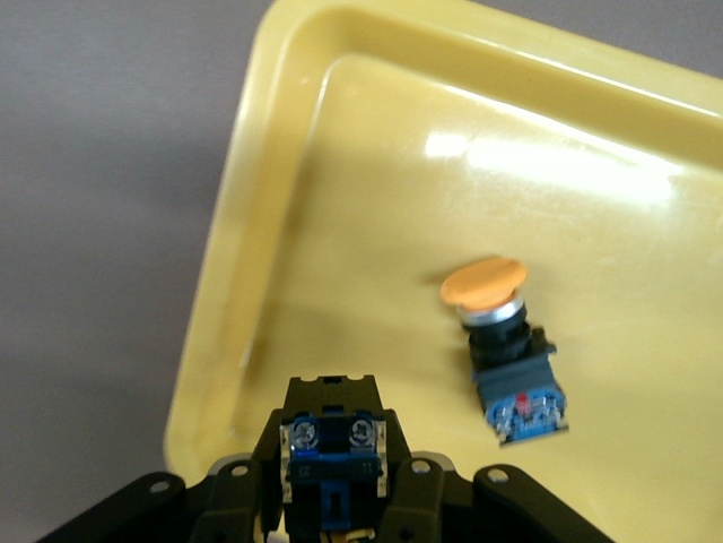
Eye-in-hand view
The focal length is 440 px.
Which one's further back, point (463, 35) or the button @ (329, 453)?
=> point (463, 35)
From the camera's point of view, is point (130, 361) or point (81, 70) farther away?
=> point (130, 361)
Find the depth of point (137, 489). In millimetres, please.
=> around 107 millimeters
